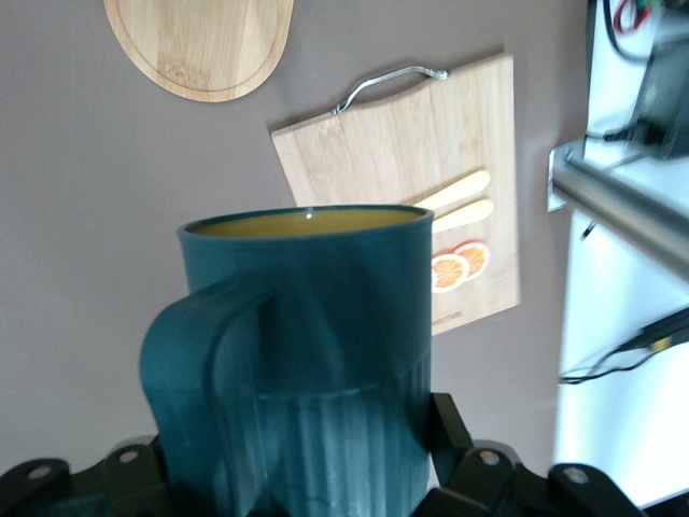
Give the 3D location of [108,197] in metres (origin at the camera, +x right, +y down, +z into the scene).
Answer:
(-0.228, -0.062, 0.394)

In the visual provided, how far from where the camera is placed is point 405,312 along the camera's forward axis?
111 mm

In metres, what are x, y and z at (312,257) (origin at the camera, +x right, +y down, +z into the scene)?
(-0.008, -0.001, 0.096)

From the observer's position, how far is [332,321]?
0.329 feet

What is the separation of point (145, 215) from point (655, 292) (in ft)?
2.485

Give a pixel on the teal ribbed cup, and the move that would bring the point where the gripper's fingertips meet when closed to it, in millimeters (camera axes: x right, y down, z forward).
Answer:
[312,355], offset (2, -40, -63)

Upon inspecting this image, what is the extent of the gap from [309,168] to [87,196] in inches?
8.27

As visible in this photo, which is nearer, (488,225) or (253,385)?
(253,385)

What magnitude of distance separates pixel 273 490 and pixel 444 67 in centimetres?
39.1

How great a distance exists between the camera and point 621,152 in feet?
1.628

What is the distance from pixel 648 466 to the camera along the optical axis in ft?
3.442

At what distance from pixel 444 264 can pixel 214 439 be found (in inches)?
17.20

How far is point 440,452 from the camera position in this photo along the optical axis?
5.08 inches

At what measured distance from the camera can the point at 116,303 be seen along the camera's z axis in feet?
1.504

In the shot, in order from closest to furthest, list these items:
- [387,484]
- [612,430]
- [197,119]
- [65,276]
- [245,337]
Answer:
[245,337] → [387,484] → [197,119] → [65,276] → [612,430]

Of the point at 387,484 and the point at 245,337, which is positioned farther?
the point at 387,484

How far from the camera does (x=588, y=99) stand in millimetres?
446

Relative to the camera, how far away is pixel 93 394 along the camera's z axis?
521 millimetres
